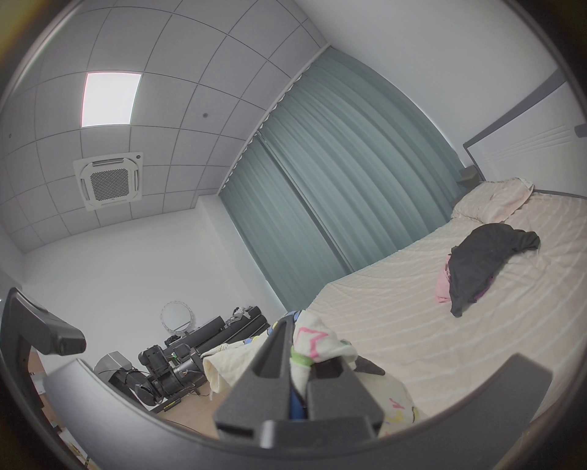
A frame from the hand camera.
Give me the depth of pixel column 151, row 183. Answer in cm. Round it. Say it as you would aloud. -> one hundred eighty-four centimetres
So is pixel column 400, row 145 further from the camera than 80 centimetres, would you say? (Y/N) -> Y
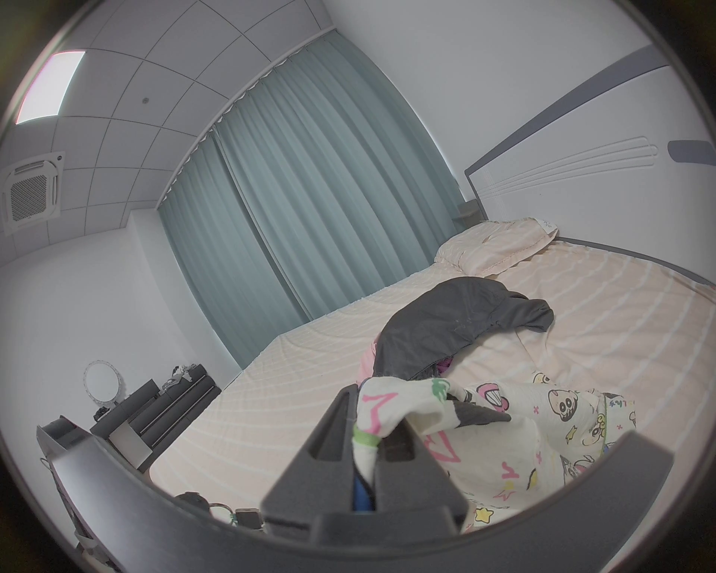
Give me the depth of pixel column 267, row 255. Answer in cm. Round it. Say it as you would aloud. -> one hundred seventy-nine centimetres
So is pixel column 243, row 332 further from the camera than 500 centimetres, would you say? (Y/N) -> N
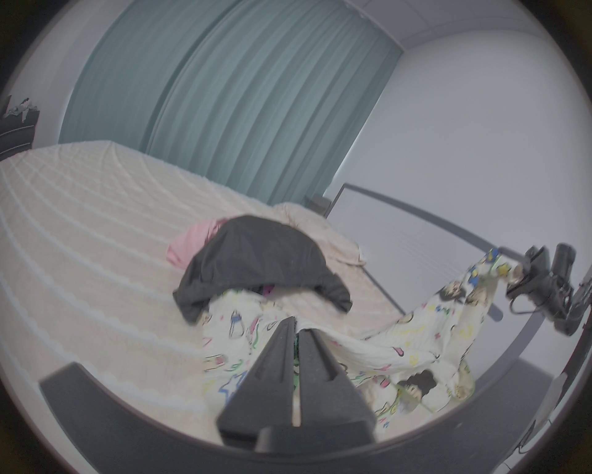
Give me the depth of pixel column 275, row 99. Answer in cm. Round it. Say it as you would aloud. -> one hundred ten centimetres
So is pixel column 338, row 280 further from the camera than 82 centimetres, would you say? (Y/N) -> N
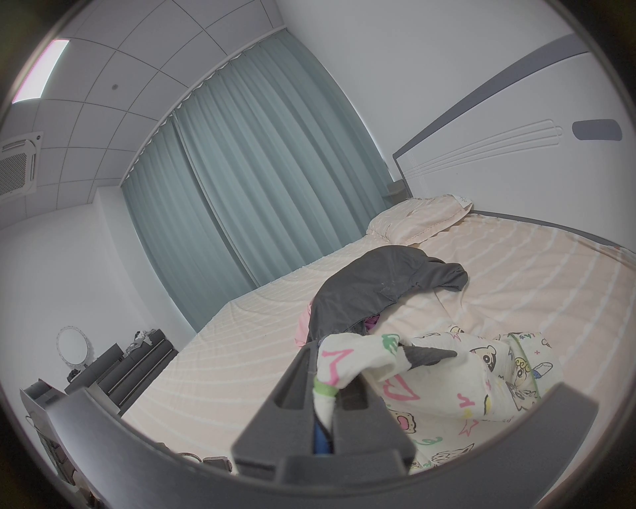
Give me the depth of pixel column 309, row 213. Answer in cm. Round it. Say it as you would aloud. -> one hundred fifty-seven centimetres
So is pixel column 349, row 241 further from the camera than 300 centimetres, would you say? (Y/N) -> N
